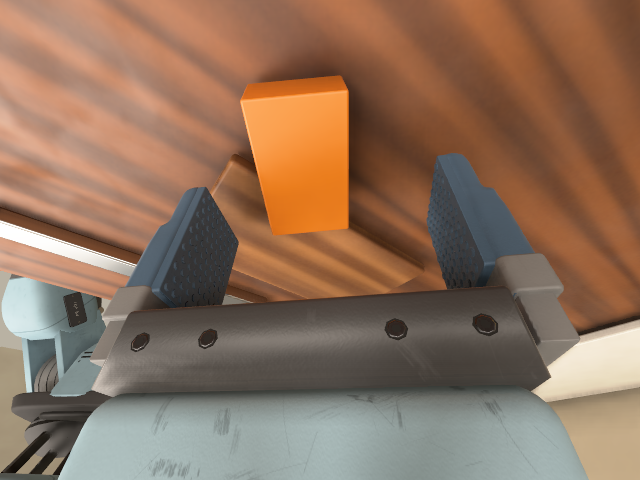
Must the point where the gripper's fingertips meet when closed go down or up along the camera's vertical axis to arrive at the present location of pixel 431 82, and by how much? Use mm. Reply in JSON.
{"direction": "up", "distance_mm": 44}

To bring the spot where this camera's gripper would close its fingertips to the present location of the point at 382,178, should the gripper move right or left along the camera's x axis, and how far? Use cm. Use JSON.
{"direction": "right", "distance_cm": 3.0}

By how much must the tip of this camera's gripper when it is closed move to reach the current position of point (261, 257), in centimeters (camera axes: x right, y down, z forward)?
(-3.8, 2.7, 5.1)

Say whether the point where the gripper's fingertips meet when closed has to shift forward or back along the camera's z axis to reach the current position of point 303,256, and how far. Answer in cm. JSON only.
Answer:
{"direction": "forward", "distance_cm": 5.0}

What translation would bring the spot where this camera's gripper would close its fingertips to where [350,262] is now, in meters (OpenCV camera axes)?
(0.019, 0.030, 0.053)

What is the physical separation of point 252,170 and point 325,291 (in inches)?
4.36

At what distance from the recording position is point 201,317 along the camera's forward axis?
71 millimetres

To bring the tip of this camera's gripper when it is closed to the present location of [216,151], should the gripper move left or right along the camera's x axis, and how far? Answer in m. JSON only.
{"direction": "left", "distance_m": 0.049}

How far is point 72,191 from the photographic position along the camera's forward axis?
154 millimetres

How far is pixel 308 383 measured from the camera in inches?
2.24

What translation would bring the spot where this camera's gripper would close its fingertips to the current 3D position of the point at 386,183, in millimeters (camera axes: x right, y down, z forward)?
(33, -13, 15)

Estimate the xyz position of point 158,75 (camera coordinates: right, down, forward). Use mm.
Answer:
(-62, -63, 109)

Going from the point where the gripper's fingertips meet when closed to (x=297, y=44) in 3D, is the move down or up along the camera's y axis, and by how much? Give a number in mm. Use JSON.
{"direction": "up", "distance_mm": 53}

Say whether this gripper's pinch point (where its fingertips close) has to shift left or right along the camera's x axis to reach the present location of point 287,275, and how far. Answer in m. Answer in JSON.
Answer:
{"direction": "left", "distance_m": 0.023}

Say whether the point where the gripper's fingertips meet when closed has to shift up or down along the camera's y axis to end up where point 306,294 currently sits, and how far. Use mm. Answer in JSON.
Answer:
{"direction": "down", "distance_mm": 57}

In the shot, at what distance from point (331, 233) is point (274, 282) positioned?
6.6cm

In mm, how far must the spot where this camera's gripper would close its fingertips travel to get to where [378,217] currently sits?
47

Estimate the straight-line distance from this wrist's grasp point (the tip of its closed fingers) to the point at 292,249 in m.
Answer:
0.053

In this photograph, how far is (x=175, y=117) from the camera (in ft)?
0.400

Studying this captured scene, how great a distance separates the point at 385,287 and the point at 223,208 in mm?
123
